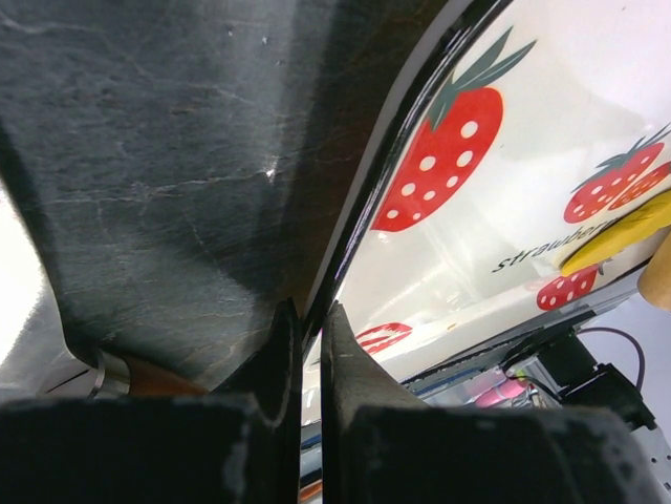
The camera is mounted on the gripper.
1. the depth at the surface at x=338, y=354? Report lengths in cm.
About 9.7 cm.
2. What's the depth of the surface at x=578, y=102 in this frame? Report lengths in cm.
Estimated at 13.4 cm.
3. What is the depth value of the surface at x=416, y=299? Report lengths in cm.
Close to 21.6 cm.
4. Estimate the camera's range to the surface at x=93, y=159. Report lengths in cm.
7.2 cm, roughly.
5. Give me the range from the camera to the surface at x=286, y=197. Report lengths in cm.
Roughly 10.6 cm from the viewpoint.
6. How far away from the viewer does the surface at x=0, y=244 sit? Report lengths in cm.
Around 7.0 cm.
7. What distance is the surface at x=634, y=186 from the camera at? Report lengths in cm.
The camera is 23.0 cm from the surface at x=634, y=186.
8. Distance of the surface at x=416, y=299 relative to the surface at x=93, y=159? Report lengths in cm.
roughly 16.8 cm
